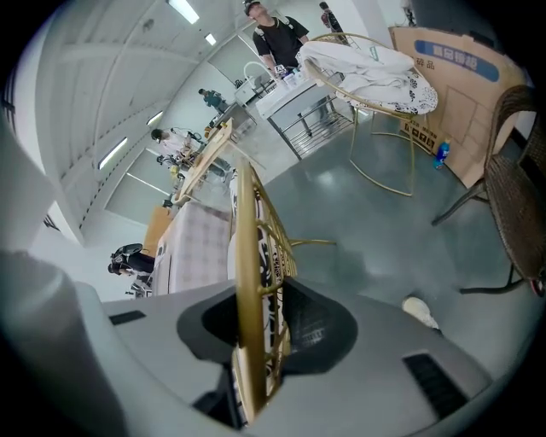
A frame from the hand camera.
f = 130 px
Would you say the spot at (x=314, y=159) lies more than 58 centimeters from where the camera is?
Yes
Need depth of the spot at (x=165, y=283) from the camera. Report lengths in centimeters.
40.8
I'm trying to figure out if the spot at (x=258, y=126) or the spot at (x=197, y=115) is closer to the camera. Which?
spot at (x=258, y=126)
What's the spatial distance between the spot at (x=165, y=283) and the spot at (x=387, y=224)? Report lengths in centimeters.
111.0
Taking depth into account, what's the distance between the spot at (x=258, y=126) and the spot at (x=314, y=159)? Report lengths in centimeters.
249.0
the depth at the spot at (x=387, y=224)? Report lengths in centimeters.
55.9
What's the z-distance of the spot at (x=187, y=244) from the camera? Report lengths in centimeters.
43.3
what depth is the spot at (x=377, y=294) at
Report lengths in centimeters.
47.7
